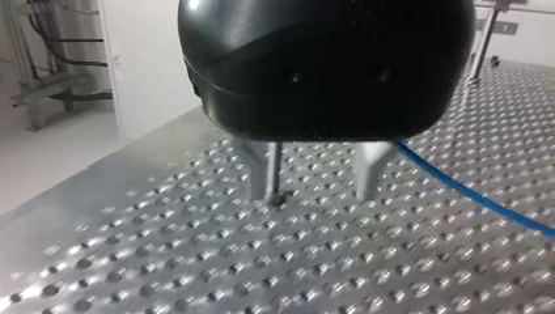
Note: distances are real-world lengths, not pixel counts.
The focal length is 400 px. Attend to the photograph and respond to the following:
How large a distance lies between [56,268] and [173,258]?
0.186ft

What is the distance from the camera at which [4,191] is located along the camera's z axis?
1413mm

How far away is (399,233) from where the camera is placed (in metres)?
0.244

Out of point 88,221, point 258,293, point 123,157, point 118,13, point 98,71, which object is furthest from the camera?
point 98,71

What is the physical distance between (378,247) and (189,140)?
180 millimetres

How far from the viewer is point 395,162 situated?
1.046 ft

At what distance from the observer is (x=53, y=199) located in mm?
250

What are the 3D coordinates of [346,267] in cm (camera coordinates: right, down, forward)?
(3.5, 5.5, 21.6)

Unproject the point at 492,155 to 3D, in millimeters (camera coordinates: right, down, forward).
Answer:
(180, -9, 339)

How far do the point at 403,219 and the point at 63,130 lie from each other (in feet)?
6.285

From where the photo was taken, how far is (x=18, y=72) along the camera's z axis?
1.707m

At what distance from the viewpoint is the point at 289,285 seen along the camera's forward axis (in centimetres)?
20.1

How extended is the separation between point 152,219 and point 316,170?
0.124 meters

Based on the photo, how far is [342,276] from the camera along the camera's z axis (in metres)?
0.208

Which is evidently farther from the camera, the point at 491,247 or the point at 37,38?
the point at 37,38

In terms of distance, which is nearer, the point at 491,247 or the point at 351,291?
the point at 351,291

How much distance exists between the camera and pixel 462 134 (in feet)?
1.226

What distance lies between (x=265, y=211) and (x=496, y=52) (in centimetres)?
99.8

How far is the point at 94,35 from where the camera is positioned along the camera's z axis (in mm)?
1819

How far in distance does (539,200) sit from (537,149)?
0.300ft

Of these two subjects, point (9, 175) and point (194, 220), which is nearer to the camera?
point (194, 220)

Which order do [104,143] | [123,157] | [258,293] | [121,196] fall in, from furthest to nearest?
[104,143] → [123,157] → [121,196] → [258,293]

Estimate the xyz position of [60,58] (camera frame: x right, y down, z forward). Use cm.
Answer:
(-101.1, -49.5, 183.6)
